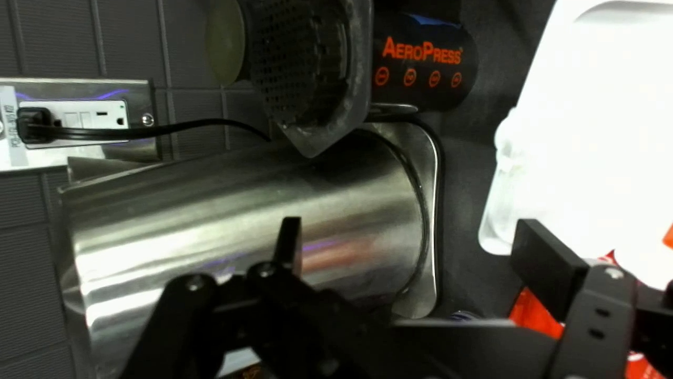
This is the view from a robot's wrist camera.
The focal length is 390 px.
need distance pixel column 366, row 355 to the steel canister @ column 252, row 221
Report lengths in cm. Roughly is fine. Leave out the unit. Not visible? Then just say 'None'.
17
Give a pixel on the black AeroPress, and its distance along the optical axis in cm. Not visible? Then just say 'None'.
column 420, row 63, 23cm
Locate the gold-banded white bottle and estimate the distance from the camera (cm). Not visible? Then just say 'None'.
None
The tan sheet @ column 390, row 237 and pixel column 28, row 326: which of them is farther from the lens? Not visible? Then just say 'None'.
None
